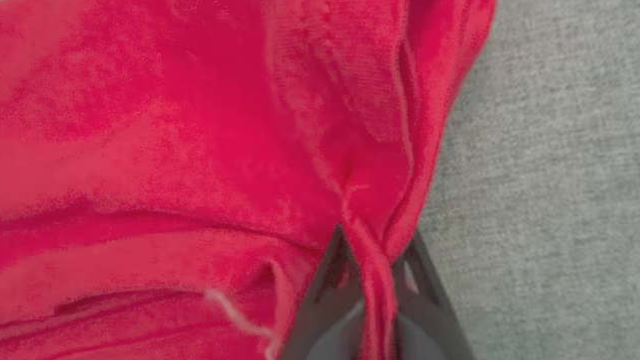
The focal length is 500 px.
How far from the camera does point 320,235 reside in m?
0.105

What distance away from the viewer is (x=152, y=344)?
0.375ft

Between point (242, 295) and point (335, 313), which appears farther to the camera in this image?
point (242, 295)

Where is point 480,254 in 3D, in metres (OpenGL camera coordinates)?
(0.034, -0.016, -0.104)

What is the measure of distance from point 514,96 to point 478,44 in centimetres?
1.5

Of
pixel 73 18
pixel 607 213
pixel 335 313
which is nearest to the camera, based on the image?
pixel 335 313

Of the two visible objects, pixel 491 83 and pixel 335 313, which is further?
pixel 491 83

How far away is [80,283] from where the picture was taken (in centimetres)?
11.1

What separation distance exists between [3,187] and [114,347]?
0.148 feet

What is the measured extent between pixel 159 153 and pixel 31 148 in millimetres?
34

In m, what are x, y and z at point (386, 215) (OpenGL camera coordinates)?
(0.013, -0.007, -0.094)

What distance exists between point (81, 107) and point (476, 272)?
0.099 meters

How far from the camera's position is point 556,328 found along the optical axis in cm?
10.0

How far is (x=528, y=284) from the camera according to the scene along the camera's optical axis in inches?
3.99

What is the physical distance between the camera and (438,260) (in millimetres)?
105

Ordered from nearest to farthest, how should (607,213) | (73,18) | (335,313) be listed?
1. (335,313)
2. (607,213)
3. (73,18)

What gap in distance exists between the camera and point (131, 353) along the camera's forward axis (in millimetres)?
115

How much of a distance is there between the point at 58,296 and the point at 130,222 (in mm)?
22

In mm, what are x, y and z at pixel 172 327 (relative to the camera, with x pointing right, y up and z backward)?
(-33, -33, -114)

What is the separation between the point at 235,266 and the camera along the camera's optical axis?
4.21 inches

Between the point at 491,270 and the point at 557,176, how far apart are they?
0.025 m

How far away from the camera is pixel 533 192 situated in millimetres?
103
